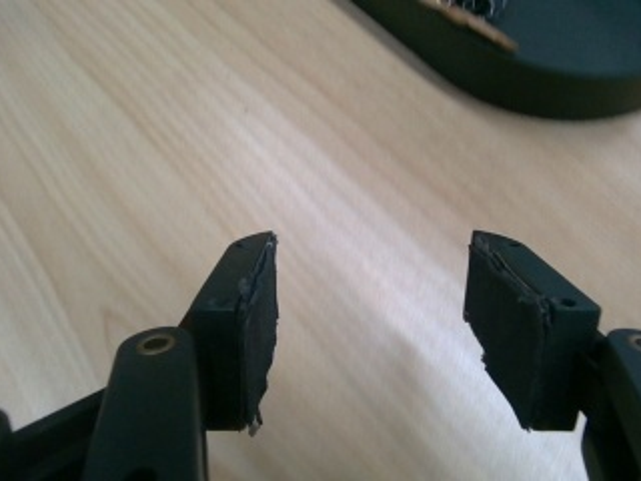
What's the depth of pixel (63, 389) in this frame?
(A) 9.0 cm
(B) 16.3 cm
Answer: (B)
distance camera pixel (91, 389)
(A) 31.8 cm
(B) 61.9 cm
(C) 16.3 cm
(D) 120.9 cm
Answer: (C)
Say how far pixel (183, 35) is from pixel (345, 289).
(A) 27.5 cm
(B) 16.0 cm
(C) 9.3 cm
(D) 5.4 cm
Answer: (B)
Where along the depth axis is pixel (119, 201), counting from the camera?
(A) 19.2 cm
(B) 30.3 cm
Answer: (A)
